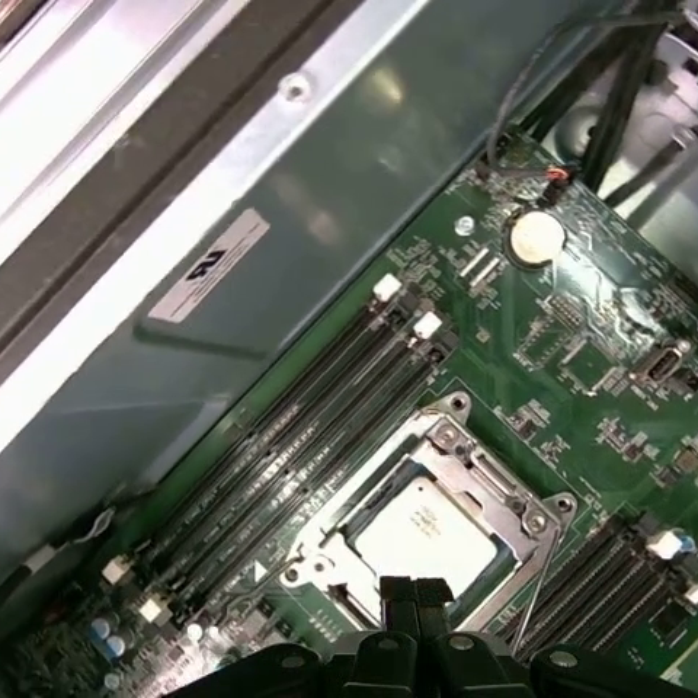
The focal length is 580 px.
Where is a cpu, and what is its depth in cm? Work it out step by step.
Location: (422, 531)
Edges: (384, 506), (469, 588)
Apparent span = √((469 - 384)² + (588 - 506)²) = 118 px
Real span ≈ 4.4 cm
Distance from the camera = focal length × real span / apparent span = 580 × 4.4 / 118 = 21.6 cm
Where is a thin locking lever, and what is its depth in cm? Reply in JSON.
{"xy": [537, 589], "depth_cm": 21.7}
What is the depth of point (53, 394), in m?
0.082
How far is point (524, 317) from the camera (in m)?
0.224
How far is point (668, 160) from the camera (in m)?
0.237
